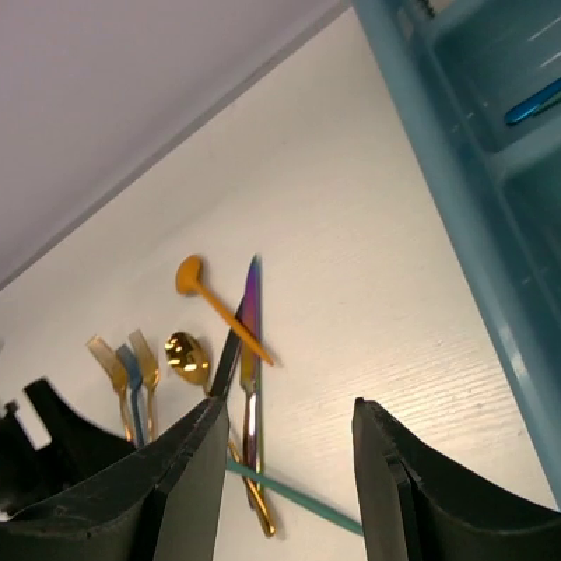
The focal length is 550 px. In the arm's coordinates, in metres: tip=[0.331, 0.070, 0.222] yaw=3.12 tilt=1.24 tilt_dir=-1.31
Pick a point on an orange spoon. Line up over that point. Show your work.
Orange spoon: pixel (188, 283)
Spot straight below the gripper: (534, 454)
Offset right in the picture ≈ -0.297 m
Offset up in the picture ≈ 0.175 m
Picture right, in the arm's axes = (cos(yaw), sin(yaw)) = (cos(3.12), sin(3.12)) = (-1.000, 0.022)
Picture up, in the arm's axes = (-sin(yaw), cos(yaw)) = (-0.022, -1.000)
Move = offset right × picture right + offset up × picture up = -0.297 × (-1.000, 0.022) + 0.175 × (-0.022, -1.000) = (0.293, -0.182) m
Goal = tip + move = (0.331, 0.070) + (0.293, -0.182) = (0.624, -0.112) m
Length of the move = √(0.293² + (-0.182)²) = 0.345 m
Lined up before moving (within 0.02 m)? 0.345 ≥ 0.02, so no
